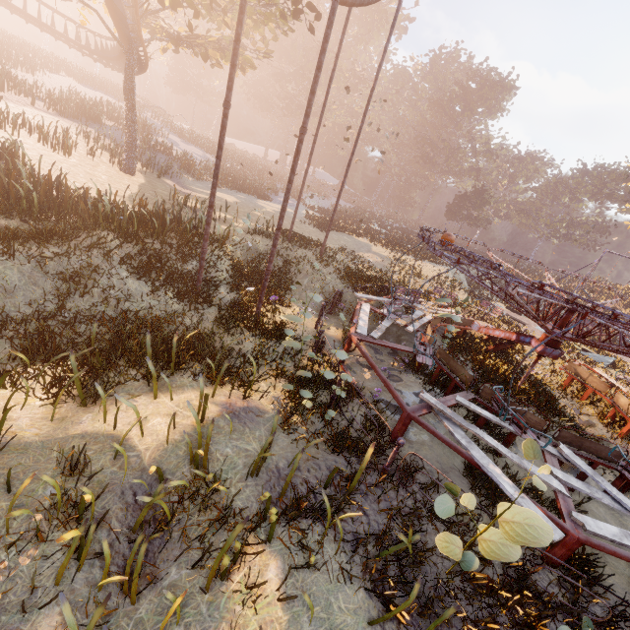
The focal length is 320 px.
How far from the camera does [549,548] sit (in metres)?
5.42

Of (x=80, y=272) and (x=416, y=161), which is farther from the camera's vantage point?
(x=416, y=161)

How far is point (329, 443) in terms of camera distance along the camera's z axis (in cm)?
685

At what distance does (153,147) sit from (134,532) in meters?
29.8

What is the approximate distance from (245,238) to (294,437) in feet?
36.7

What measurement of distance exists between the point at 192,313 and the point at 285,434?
5.12m

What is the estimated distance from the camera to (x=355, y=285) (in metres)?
13.8

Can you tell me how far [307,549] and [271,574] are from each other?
0.55 m

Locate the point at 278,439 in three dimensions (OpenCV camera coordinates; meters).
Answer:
(-0.75, 2.52, 6.38)

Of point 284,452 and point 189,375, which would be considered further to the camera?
point 189,375

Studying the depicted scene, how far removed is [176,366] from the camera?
6.98m

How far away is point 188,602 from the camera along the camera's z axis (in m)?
3.71

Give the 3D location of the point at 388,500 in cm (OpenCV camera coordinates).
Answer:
(132, 334, 567)

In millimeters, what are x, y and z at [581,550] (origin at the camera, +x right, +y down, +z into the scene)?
(5244, 4643, 6203)

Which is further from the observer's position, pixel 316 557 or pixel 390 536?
pixel 390 536

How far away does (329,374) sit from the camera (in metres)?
6.66

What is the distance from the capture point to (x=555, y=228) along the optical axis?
53.1 metres

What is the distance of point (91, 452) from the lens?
5.05 meters

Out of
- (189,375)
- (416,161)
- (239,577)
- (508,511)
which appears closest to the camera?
(508,511)

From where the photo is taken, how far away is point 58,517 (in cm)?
404

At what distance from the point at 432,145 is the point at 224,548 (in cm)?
6257

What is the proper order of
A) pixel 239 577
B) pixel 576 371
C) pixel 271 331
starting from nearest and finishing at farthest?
pixel 239 577, pixel 271 331, pixel 576 371

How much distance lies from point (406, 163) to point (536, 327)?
2738 inches
